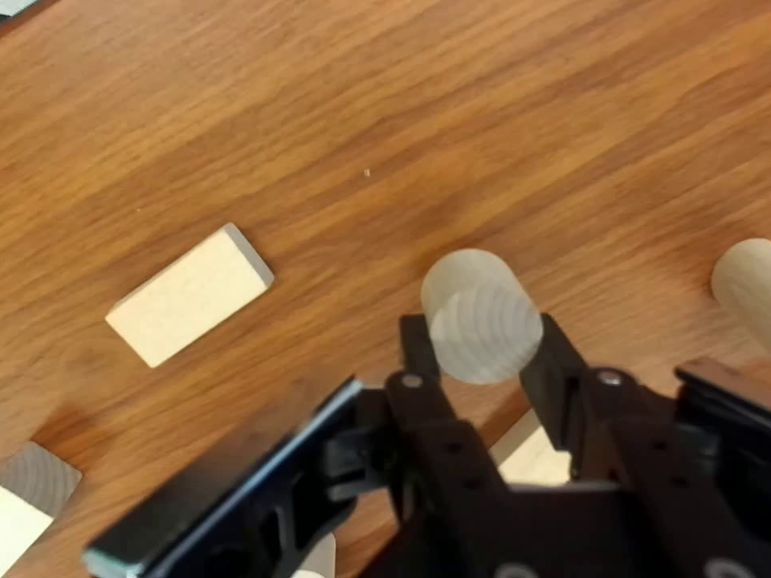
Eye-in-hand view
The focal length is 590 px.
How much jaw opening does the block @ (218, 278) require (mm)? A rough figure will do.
28 mm.

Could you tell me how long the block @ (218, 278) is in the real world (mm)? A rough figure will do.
62 mm.

